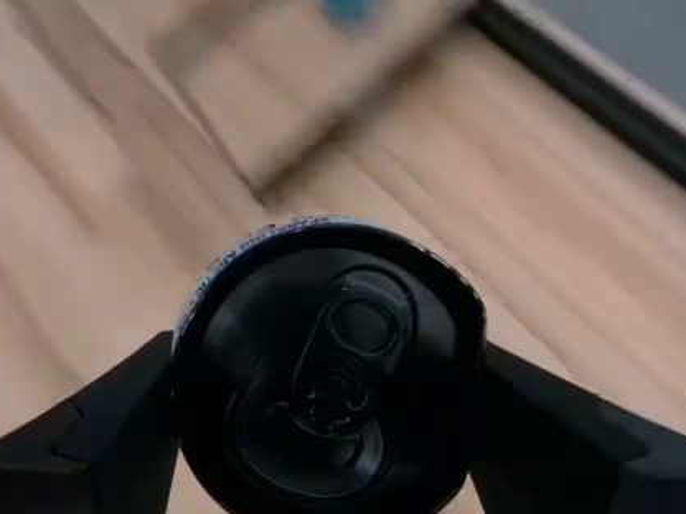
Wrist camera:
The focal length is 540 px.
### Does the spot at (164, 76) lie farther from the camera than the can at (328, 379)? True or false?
true

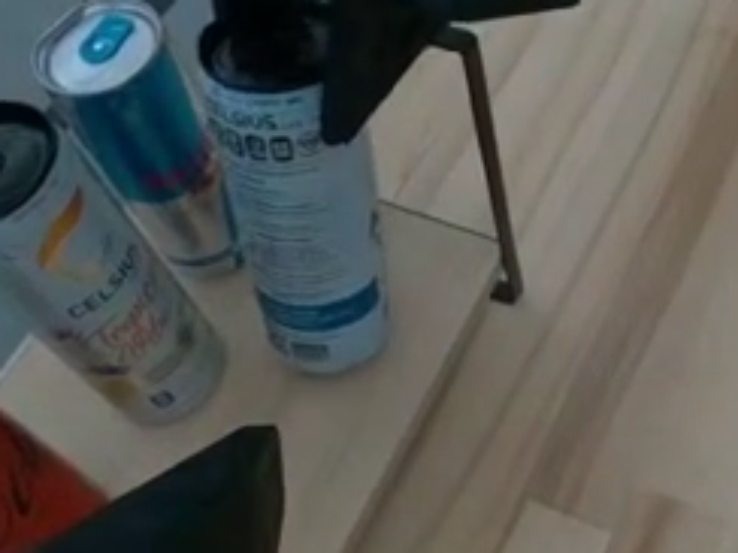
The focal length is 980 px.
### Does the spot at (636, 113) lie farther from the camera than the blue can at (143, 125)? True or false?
true

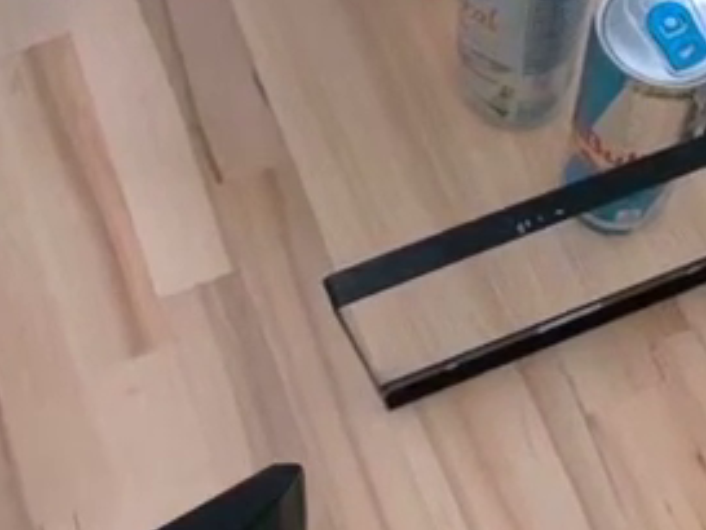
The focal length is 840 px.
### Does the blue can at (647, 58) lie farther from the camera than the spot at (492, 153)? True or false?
false

